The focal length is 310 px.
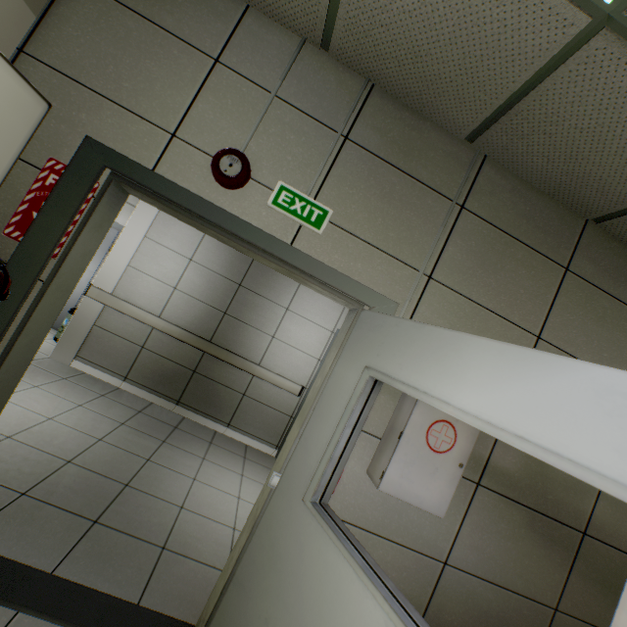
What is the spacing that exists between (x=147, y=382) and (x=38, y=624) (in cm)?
333

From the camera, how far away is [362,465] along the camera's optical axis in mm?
1771

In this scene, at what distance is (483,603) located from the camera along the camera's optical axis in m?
1.86

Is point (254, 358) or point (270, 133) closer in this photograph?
point (270, 133)

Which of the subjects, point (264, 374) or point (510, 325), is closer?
point (510, 325)

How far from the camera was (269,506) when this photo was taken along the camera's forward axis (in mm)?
1577

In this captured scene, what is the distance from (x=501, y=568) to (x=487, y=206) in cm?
220

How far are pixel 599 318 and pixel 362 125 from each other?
195 centimetres

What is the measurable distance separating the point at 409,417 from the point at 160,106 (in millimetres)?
2102

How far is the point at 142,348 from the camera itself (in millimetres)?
4586

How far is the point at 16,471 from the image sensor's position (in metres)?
2.26

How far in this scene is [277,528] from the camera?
148 centimetres

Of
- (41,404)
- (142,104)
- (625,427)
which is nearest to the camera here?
(625,427)

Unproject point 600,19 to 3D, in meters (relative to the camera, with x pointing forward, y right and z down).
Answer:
(1.16, 1.06, -1.09)

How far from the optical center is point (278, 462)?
181 centimetres

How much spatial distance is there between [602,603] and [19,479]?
3955mm

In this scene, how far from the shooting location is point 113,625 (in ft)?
5.25

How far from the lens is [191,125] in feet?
5.53

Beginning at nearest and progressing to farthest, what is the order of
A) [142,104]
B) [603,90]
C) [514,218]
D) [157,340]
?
1. [603,90]
2. [142,104]
3. [514,218]
4. [157,340]

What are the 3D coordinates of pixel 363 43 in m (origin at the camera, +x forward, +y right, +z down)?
(1.65, 0.27, -1.42)

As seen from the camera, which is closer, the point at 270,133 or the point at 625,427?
the point at 625,427

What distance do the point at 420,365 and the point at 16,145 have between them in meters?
1.75

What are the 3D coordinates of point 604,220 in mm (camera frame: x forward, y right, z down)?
(2004, 1863, -592)
